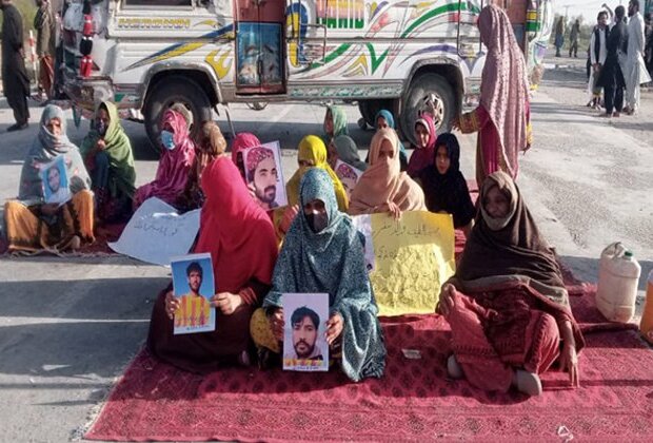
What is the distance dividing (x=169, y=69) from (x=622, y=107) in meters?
9.06

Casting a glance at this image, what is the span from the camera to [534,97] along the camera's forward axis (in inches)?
621

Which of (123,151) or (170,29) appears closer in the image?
(123,151)

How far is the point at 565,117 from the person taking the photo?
42.7 ft

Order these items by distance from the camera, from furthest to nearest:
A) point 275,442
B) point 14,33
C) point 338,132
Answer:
point 14,33
point 338,132
point 275,442

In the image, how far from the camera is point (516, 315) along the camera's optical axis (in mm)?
3773

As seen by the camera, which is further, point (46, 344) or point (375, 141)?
point (375, 141)

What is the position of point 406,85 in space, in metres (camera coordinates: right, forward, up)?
(1.01, 9.26, 1.71)

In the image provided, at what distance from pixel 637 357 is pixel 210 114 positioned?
19.5 feet

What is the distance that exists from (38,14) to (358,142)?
605cm

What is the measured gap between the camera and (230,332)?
153 inches

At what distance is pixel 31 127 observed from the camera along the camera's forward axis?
10.9m

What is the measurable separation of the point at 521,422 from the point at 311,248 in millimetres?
1342

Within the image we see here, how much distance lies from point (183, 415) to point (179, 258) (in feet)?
2.49

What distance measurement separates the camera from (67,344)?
14.0ft

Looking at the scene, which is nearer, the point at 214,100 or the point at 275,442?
the point at 275,442

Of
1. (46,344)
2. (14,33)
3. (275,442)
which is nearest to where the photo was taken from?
(275,442)

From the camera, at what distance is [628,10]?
12695 millimetres

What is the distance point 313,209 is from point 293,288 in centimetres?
44

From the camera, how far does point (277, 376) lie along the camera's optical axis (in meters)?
3.82

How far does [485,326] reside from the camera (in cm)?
389

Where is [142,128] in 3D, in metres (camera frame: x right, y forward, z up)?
(-2.76, 11.01, 1.40)

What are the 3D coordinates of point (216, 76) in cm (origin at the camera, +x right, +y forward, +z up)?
(-127, 847, 168)
